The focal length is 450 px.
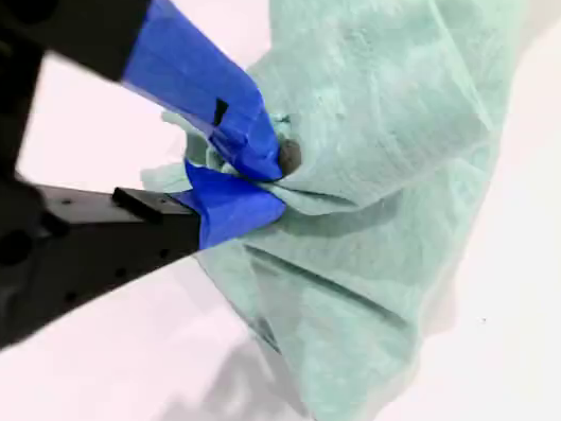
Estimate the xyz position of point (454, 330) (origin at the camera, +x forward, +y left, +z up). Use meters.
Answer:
(0.163, -0.064, -0.048)

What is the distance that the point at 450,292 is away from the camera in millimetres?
169

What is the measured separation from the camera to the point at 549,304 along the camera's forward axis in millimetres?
152

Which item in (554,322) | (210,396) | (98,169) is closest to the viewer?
(554,322)

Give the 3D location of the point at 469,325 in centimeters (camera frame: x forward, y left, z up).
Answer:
(16.2, -6.9, -4.6)

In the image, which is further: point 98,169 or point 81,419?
point 98,169

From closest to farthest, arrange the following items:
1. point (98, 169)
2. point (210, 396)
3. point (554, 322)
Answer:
1. point (554, 322)
2. point (210, 396)
3. point (98, 169)

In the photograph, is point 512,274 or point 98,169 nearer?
point 512,274

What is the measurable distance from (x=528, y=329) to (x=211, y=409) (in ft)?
0.428

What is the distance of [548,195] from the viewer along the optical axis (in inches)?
6.56

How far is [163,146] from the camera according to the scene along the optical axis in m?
0.286

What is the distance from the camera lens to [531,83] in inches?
7.42

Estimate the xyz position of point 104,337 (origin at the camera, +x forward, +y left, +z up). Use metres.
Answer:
(0.243, 0.087, -0.070)

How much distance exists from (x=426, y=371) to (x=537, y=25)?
17.1 cm

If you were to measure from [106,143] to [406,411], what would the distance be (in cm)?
25.5

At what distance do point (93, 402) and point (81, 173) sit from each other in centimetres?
15.9

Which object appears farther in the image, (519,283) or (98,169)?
(98,169)

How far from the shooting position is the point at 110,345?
0.785 ft

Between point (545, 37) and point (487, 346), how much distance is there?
0.486 feet

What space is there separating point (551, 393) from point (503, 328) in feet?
0.082

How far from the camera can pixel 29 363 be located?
26.2 cm

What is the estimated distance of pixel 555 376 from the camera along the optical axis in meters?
0.144

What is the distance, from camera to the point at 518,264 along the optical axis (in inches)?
6.38
